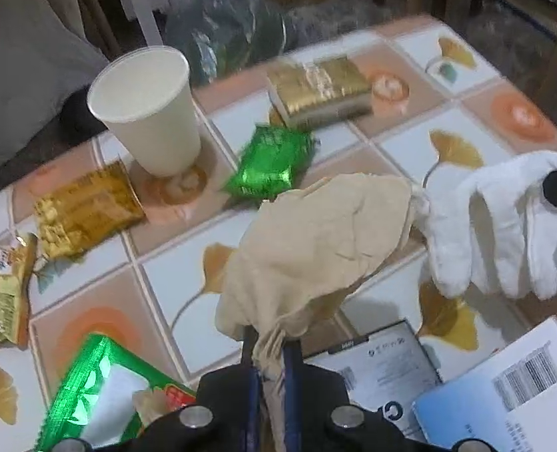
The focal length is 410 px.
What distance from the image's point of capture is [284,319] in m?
0.112

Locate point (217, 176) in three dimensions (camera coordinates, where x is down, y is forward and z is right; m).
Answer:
(-0.039, 0.312, -0.047)

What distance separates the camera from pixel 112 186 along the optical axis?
303mm

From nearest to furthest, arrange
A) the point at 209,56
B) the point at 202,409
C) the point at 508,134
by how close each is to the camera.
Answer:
the point at 202,409 → the point at 508,134 → the point at 209,56

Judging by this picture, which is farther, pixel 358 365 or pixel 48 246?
pixel 48 246

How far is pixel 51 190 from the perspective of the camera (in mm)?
329

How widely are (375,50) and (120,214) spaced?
28.5 cm

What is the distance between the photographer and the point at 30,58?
1008mm

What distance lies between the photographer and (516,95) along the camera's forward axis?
33.2 centimetres

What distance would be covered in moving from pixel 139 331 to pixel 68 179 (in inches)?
6.64

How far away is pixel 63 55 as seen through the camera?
42.68 inches

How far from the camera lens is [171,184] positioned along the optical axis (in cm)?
31.4

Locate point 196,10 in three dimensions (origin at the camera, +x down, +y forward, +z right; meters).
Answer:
(-0.610, 1.030, -0.228)

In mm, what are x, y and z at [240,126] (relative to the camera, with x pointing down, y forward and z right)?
(-83, 336, -31)

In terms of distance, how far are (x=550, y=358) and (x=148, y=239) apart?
0.260m

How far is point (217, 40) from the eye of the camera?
1.005 m

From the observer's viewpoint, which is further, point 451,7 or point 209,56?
point 451,7

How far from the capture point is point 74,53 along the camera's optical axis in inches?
43.44

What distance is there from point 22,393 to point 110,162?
0.199 m

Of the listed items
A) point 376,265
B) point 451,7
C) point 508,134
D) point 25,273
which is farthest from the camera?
point 451,7

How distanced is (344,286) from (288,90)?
229 mm

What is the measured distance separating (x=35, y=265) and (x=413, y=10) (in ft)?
2.978

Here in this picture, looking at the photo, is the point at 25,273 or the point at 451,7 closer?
the point at 25,273
